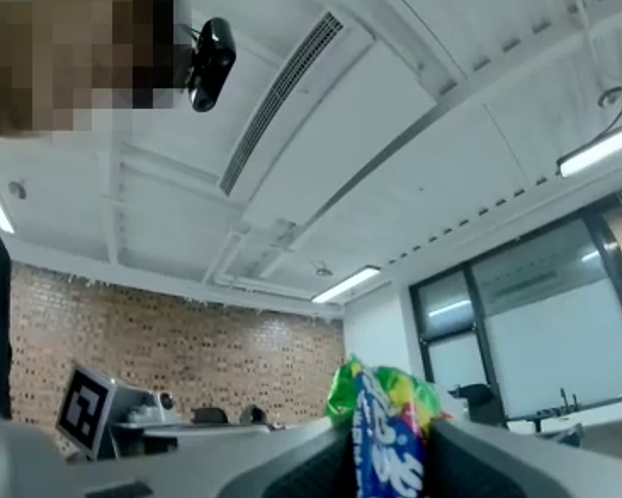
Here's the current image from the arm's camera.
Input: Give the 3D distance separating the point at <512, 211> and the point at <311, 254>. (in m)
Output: about 2.44 m
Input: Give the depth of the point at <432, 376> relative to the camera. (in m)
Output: about 2.90 m
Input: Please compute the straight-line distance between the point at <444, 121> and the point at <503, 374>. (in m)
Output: about 2.72 m
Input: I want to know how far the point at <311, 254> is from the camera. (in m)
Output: about 3.27 m
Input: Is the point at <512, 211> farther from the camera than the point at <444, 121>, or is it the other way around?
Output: the point at <512, 211>
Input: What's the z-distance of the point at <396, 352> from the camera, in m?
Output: about 3.23 m
